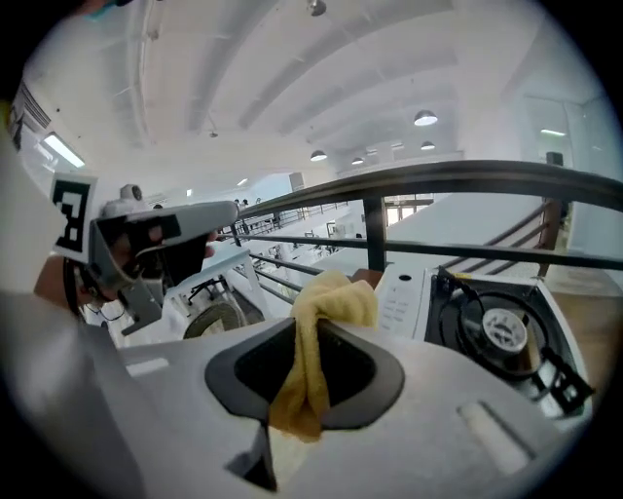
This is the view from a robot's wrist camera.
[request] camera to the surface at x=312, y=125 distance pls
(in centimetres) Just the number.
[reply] 411
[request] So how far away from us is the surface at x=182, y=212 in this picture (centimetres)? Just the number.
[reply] 10
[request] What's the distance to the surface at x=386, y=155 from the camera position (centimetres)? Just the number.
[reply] 482
